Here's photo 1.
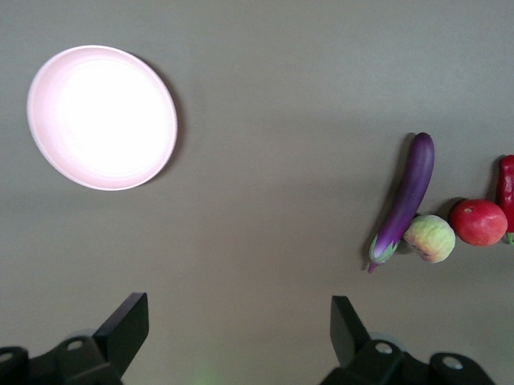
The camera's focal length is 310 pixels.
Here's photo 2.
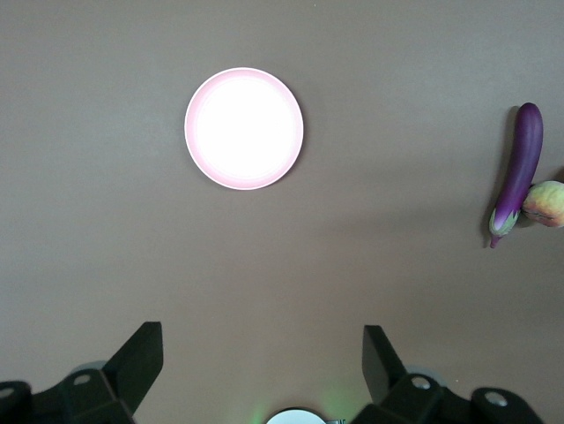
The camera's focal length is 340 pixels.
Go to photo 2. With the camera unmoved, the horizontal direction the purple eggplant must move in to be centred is left.
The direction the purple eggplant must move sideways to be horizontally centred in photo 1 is left.
